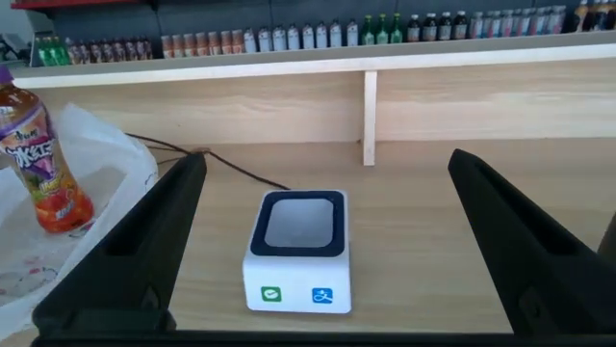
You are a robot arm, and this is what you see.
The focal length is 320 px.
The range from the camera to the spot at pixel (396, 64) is 16.8 inches.
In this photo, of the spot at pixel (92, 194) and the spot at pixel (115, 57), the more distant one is the spot at pixel (115, 57).
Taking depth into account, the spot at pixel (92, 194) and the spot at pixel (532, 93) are 26.9 inches apart.
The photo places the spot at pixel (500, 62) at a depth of 16.3 inches.
